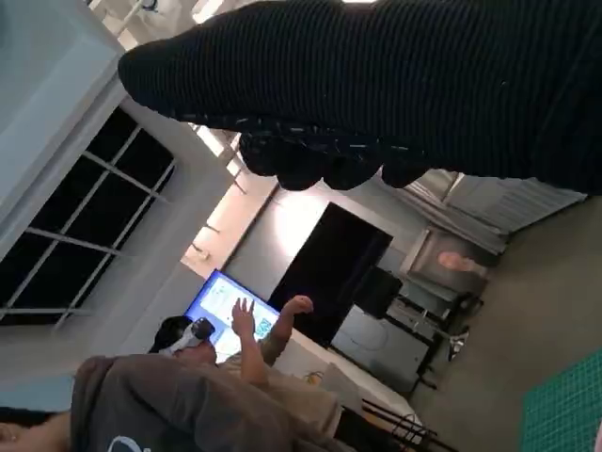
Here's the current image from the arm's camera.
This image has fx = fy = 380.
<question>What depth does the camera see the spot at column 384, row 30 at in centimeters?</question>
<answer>Around 6.0 centimetres.</answer>
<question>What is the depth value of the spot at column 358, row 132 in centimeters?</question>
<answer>Around 6.6 centimetres.</answer>
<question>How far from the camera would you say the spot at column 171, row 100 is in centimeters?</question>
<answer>Around 7.9 centimetres.</answer>
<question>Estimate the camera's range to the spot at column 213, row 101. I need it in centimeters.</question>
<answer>Around 7.5 centimetres.</answer>
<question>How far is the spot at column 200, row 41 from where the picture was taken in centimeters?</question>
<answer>Around 7.4 centimetres.</answer>
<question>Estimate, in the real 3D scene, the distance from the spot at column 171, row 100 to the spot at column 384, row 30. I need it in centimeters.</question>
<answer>Around 4.5 centimetres.</answer>
